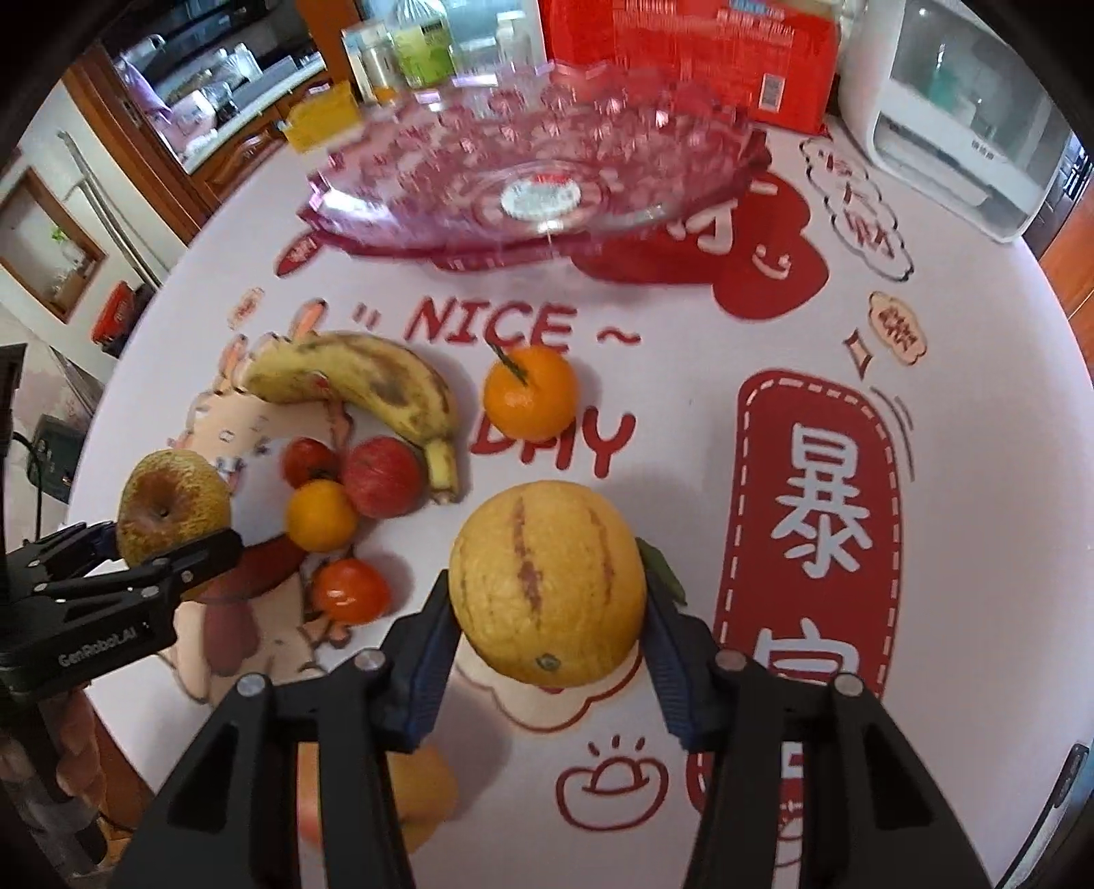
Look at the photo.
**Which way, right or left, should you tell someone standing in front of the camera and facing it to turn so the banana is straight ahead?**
right

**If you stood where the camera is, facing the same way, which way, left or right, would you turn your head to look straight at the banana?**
left

